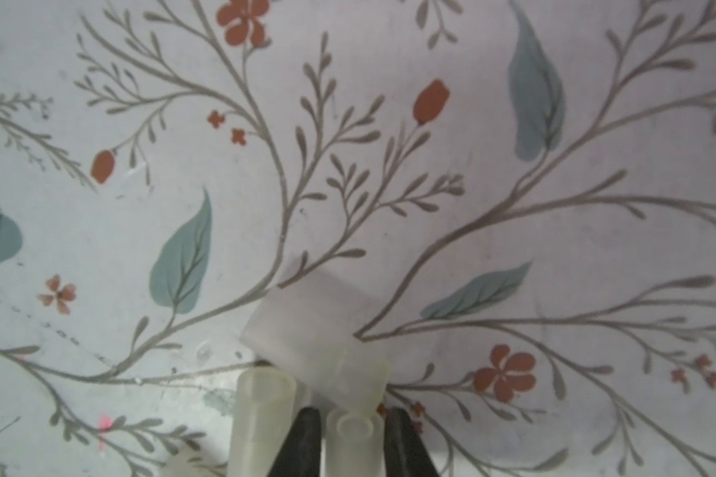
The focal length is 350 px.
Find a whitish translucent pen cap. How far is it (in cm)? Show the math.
Pixel: (296, 333)
Edge pixels: (261, 301), (386, 383)
Apparent span = sqrt((386 - 261)^2 + (383 - 301)^2) = 149 px
True span ≈ 3.9 cm
Depth = focal length * true span / apparent span = 350 * 3.9 / 149 = 9.2 cm
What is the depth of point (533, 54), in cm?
8.0
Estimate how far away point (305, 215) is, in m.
0.090
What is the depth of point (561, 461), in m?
0.097
